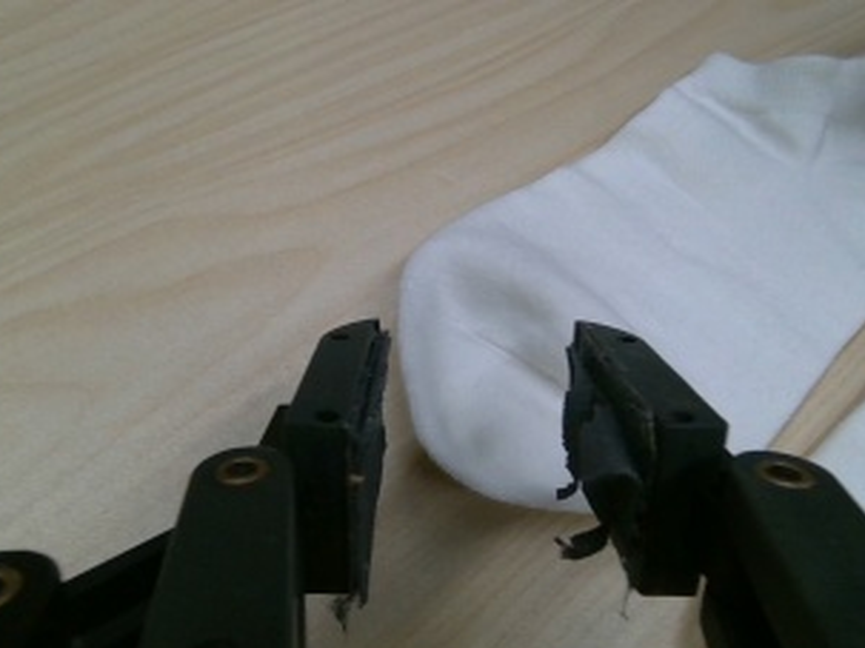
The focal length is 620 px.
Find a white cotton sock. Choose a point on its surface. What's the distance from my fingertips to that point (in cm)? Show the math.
Where the fingertips would meet: pixel (478, 384), depth ≈ 11.4 cm
White cotton sock: pixel (729, 235), depth ≈ 16.7 cm
Ahead = object depth - fingertip depth = 16.7 - 11.4 = 5.3 cm
Right of the fingertips ≈ 7.3 cm
Down from the fingertips ≈ -3.7 cm
Total distance = √(ahead² + right² + down²) = √(5.3² + 7.3² + (-3.7)²) = 9.8 cm
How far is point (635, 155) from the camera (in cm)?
17.8
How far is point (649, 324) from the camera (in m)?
0.149
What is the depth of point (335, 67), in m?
0.180
